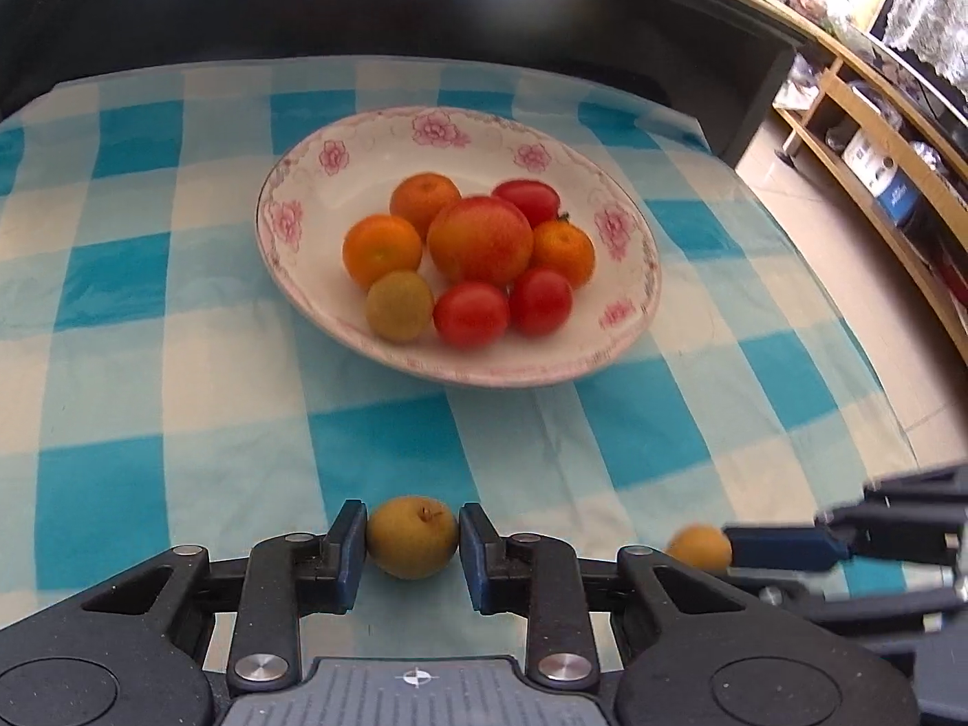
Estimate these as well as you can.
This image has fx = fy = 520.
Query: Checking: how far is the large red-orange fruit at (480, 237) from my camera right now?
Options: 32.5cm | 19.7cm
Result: 19.7cm
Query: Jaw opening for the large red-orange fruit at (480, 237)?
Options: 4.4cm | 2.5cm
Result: 4.4cm
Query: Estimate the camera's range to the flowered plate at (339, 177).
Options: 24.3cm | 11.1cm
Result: 24.3cm
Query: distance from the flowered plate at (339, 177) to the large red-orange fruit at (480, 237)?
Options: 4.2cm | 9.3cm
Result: 9.3cm
